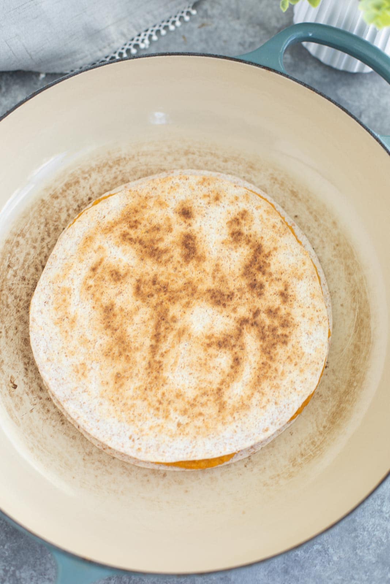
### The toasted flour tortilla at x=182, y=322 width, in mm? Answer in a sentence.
I'd say 200 millimeters.

